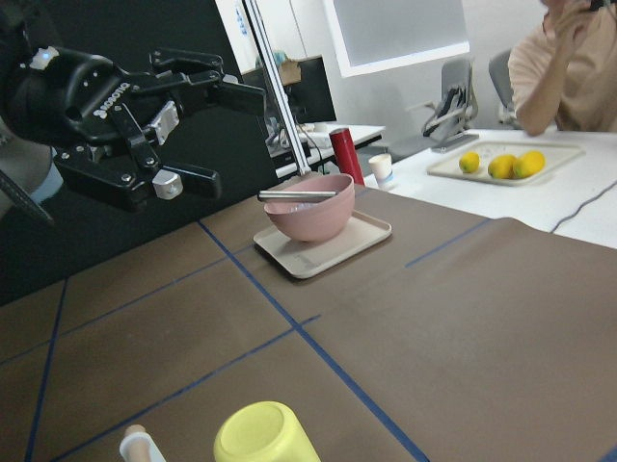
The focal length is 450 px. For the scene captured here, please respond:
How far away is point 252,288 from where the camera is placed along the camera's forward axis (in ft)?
2.753

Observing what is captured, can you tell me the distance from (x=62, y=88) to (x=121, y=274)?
0.918 metres

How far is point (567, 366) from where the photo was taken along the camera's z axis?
45.1 cm

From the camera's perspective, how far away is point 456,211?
0.861 metres

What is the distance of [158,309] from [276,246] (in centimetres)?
27.4

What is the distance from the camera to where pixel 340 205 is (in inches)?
34.23

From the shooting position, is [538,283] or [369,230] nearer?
[538,283]

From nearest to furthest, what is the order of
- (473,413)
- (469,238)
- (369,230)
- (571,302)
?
(473,413), (571,302), (469,238), (369,230)

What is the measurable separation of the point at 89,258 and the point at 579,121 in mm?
1540

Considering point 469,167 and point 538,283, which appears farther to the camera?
point 469,167

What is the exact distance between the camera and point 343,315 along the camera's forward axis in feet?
2.169

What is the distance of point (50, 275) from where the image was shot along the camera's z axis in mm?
1243

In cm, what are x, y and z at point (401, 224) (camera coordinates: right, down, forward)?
(18.3, -1.0, 88.7)

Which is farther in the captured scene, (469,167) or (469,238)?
(469,167)

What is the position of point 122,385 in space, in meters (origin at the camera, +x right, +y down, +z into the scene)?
(-0.284, 0.237, 0.677)

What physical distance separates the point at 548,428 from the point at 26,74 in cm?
51.5

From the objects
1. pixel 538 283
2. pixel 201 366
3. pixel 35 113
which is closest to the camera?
pixel 35 113

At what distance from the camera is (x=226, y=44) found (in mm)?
1349

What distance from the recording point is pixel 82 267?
4.185 feet

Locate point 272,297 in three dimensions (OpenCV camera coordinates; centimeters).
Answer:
(-6.6, 12.0, 78.1)

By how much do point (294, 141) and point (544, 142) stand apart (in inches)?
29.96

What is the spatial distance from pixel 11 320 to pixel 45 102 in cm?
100.5

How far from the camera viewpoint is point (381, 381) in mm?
514
